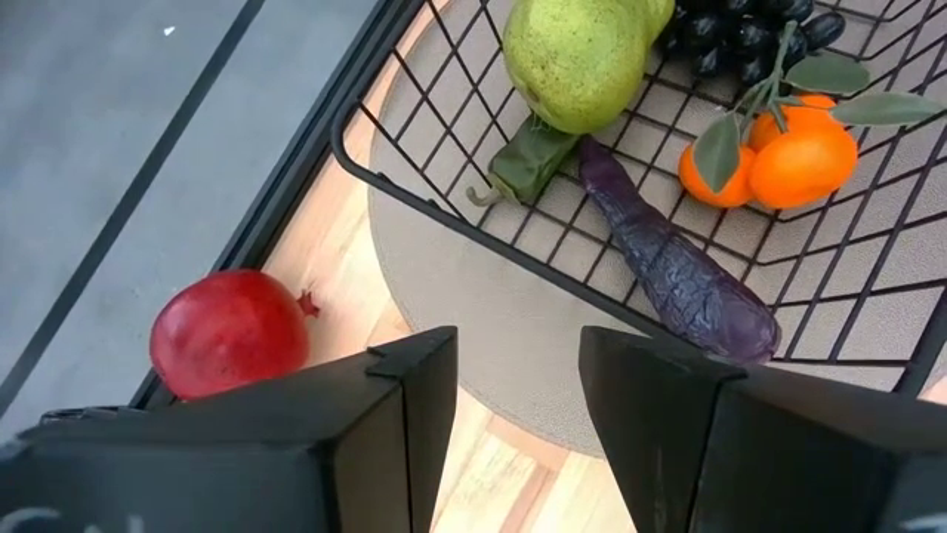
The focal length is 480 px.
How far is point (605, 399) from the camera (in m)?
0.094
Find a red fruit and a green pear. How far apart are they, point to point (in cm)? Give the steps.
Red fruit: at (228, 330), depth: about 25.0 cm
Green pear: at (577, 42), depth: about 23.0 cm
Difference across the image: about 22.9 cm
Depth difference = 25.0 - 23.0 = 2.0 cm
Straight-line distance = sqrt(difference across the image^2 + depth difference^2) = sqrt(22.9^2 + 2.0^2) = 23.0 cm
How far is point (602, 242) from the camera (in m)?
0.303
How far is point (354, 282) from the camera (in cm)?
32.9
